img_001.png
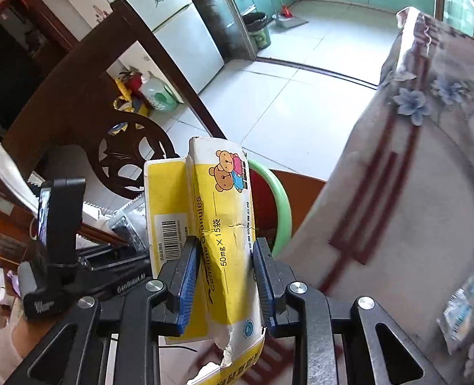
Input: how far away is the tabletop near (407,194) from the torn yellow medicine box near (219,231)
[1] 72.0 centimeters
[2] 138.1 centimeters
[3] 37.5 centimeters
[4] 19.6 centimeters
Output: 4
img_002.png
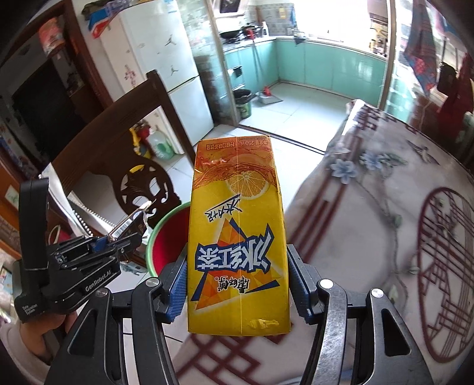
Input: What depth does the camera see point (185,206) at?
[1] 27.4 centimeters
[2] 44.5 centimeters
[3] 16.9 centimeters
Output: 2
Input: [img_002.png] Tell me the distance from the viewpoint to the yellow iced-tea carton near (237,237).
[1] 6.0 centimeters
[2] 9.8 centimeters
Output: 2
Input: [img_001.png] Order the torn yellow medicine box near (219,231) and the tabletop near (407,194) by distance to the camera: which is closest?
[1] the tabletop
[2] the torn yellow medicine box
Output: 2
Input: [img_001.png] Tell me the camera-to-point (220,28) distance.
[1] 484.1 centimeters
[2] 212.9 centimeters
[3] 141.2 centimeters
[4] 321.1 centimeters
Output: 3
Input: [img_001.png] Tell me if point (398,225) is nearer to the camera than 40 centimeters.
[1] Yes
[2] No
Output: 1
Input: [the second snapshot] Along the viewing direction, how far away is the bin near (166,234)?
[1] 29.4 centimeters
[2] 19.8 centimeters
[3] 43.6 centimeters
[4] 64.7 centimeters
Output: 3
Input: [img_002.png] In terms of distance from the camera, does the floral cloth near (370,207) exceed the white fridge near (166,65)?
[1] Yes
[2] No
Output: 2
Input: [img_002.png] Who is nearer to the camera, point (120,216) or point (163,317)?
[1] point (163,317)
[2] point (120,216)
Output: 1
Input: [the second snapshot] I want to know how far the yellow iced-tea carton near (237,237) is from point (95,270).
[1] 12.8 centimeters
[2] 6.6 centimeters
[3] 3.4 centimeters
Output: 1
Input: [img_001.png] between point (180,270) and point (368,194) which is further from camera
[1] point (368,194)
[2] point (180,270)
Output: 1
